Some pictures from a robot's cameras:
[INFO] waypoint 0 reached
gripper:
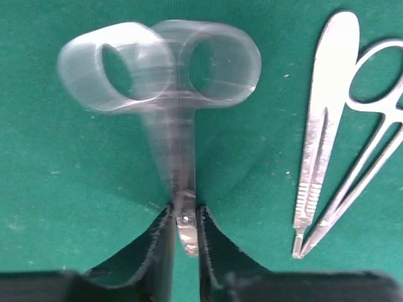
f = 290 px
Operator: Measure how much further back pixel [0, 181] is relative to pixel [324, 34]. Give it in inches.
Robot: 1.7
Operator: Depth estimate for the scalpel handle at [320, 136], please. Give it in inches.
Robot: 4.5
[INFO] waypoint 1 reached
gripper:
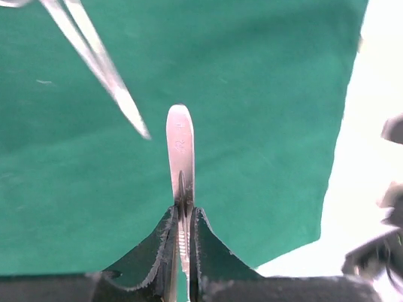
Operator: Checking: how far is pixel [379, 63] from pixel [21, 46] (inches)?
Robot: 11.7
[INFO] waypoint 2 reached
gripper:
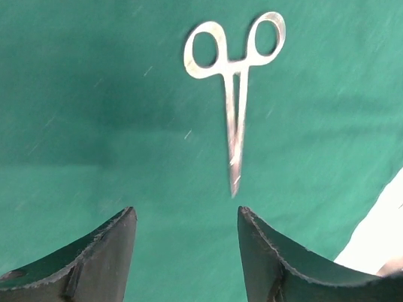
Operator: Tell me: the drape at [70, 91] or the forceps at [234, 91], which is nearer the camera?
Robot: drape
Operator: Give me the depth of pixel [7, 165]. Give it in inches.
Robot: 5.9
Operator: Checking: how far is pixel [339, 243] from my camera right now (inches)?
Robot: 13.9
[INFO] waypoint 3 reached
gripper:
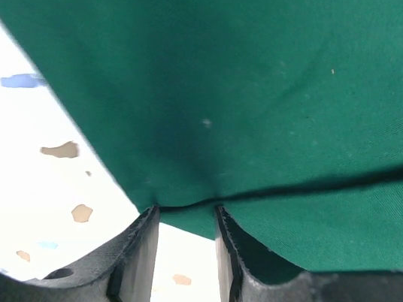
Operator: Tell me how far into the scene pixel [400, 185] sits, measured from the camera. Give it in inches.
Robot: 5.4
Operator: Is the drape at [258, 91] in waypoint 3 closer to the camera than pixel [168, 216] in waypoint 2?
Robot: yes
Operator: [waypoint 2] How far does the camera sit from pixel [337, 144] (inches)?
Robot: 9.4
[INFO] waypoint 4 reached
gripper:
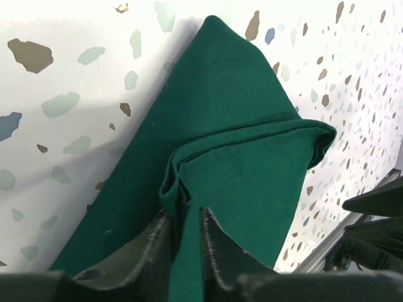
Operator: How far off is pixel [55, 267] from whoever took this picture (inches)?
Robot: 6.9
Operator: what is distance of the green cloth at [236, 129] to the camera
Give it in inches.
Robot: 8.6
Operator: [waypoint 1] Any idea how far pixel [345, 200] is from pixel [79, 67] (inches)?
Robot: 13.9
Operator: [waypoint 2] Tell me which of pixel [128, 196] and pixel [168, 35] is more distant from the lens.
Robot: pixel [128, 196]
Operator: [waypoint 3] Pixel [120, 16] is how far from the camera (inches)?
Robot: 3.5
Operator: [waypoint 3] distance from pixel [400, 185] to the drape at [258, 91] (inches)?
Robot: 3.5
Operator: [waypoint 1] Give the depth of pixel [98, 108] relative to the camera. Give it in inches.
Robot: 7.3
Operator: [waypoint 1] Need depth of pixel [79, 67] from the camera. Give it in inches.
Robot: 6.7
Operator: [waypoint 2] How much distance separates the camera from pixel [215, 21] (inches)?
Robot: 5.8
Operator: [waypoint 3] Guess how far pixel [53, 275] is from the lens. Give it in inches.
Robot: 2.7
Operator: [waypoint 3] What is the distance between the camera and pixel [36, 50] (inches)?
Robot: 3.9
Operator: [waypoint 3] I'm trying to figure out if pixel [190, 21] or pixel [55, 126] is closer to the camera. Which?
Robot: pixel [190, 21]
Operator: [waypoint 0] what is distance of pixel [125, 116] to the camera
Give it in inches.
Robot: 4.4
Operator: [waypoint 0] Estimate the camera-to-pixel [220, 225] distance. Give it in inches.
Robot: 6.0
